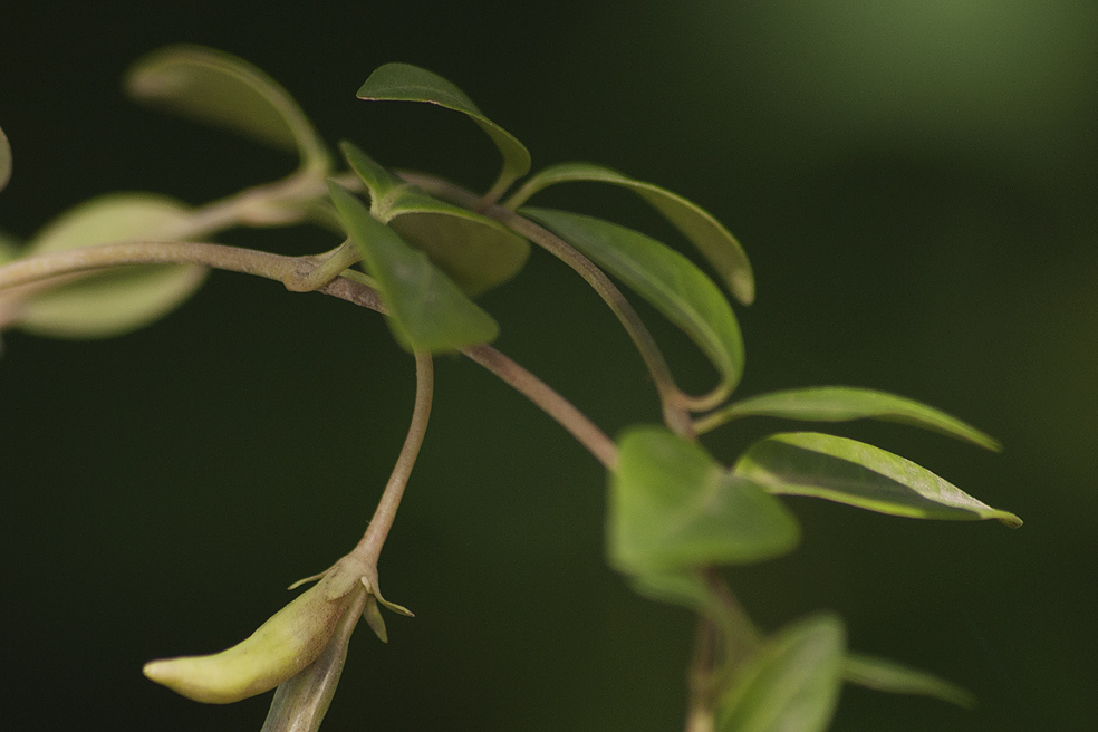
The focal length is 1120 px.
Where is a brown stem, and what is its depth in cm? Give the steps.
Position in the image: (403, 462)
Endpoints: (371, 556), (430, 355)
Size in the image = √((430 - 371)² + (556 - 355)²) = 209 px
True size ≈ 1.9 cm
Distance = focal length · true size / size in the image = 1120 · 1.9 / 209 = 10.2 cm
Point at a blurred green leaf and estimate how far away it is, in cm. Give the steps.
Position in the image: (848, 410)
Endpoints: (701, 417), (998, 442)
Size in the image = √((998 - 701)² + (442 - 417)²) = 298 px
True size ≈ 2.7 cm
Distance = focal length · true size / size in the image = 1120 · 2.7 / 298 = 10.1 cm
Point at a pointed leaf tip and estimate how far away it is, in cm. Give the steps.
Position in the image: (858, 478)
Endpoints: (745, 451), (1022, 521)
Size in the image = √((1022 - 745)² + (521 - 451)²) = 286 px
True size ≈ 2.6 cm
Distance = focal length · true size / size in the image = 1120 · 2.6 / 286 = 10.2 cm
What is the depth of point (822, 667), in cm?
11.3
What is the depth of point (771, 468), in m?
0.11
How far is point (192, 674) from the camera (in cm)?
9.5
